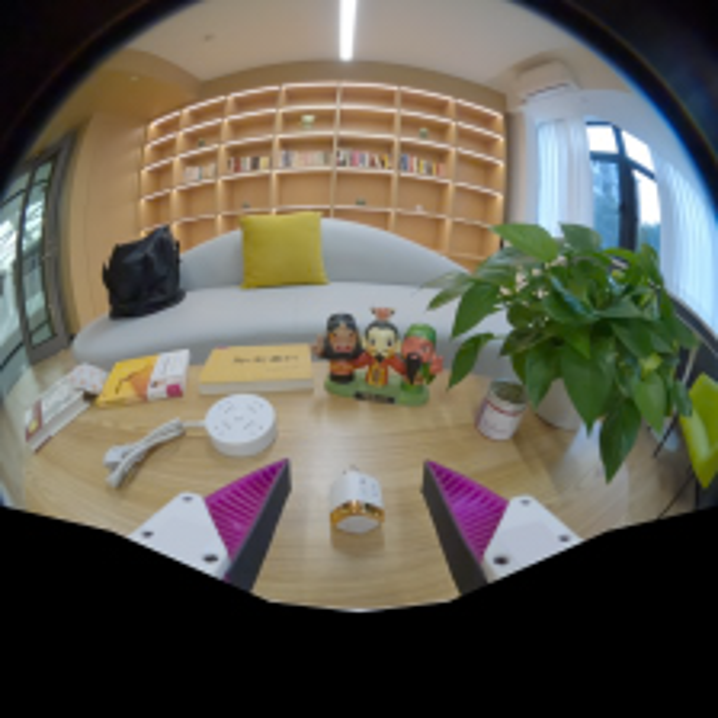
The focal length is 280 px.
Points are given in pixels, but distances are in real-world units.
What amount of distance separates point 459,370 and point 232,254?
4.034 ft

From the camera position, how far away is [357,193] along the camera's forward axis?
2367mm

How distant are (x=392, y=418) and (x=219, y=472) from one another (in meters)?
0.258

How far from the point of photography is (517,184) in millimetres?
2165

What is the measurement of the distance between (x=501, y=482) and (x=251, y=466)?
12.52 inches

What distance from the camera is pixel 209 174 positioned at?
2030 millimetres

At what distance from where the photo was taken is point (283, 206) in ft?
7.546

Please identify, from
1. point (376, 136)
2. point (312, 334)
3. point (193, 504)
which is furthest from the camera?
point (376, 136)

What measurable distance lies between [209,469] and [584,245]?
58.6cm

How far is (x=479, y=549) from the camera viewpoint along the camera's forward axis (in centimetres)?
7.0

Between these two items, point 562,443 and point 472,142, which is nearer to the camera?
point 562,443

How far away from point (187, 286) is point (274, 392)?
1.091 m

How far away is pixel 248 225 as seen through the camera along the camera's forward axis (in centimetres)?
112.3

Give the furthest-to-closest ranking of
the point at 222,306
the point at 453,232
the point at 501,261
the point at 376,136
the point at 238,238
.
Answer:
the point at 453,232 > the point at 376,136 > the point at 238,238 > the point at 222,306 > the point at 501,261

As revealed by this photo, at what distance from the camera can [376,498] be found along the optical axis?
0.796 ft

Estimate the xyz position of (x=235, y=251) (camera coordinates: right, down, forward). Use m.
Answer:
(-0.605, -0.519, 1.206)

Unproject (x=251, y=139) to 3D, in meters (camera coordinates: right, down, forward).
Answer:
(-0.988, -2.002, 1.814)

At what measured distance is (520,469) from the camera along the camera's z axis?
318 mm

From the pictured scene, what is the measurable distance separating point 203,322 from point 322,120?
2426mm

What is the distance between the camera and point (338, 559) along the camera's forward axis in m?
0.217

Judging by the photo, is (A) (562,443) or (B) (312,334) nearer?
(A) (562,443)

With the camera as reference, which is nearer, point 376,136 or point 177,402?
point 177,402

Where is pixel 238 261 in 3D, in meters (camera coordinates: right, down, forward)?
(-0.585, -0.469, 1.216)
